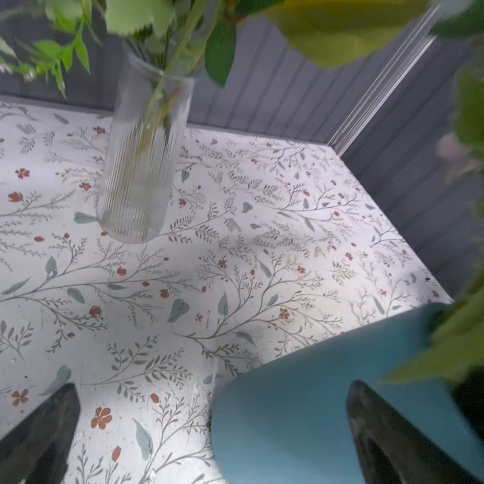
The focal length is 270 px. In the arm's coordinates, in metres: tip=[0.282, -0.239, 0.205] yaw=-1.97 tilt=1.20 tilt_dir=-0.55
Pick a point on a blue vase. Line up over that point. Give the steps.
Blue vase: pixel (305, 410)
Going straight down, the gripper lands at: (130, 454)
Offset right in the image ≈ 0.076 m
Offset up in the image ≈ 0.009 m
Image right, in the arm's axes = (cos(yaw), sin(yaw)) = (cos(-1.97), sin(-1.97)) = (-0.389, -0.921)
Image up, in the arm's axes = (-sin(yaw), cos(yaw)) = (0.921, -0.389)
Move = offset right · image right + offset up · image up = 0.076 · (-0.389, -0.921) + 0.009 · (0.921, -0.389) = (-0.021, -0.073) m
Goal = tip + move = (0.282, -0.239) + (-0.021, -0.073) = (0.261, -0.312) m
Length of the move = √((-0.021)² + (-0.073)²) = 0.076 m
Lined up before moving (within 0.02 m)? 0.076 ≥ 0.02, so no
